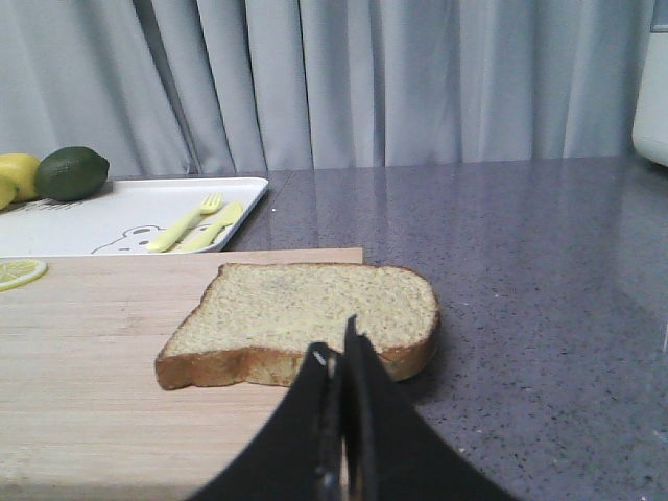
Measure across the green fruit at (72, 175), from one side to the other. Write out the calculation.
Physical size ≈ 6.6 cm
Opposite edges: (72, 147), (72, 200)
Size in pixels = 200 − 147 = 53 px
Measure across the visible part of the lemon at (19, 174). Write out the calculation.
Physical size ≈ 6.1 cm
Opposite edges: (19, 152), (19, 200)
Size in pixels = 200 − 152 = 48 px
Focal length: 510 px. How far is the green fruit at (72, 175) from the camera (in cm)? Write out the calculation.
Depth = focal length × physical size ÷ size in pixels = 510 × 6.6 ÷ 53 = 63.5 cm
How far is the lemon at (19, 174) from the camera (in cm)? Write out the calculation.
Depth = focal length × physical size ÷ size in pixels = 510 × 6.1 ÷ 48 = 64.8 cm
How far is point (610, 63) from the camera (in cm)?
67.7
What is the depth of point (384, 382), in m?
0.091
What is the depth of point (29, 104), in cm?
76.5
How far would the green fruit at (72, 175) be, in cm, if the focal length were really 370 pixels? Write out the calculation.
Depth = focal length × physical size ÷ size in pixels = 370 × 6.6 ÷ 53 = 46.1 cm
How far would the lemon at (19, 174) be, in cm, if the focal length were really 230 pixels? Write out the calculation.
Depth = focal length × physical size ÷ size in pixels = 230 × 6.1 ÷ 48 = 29.2 cm
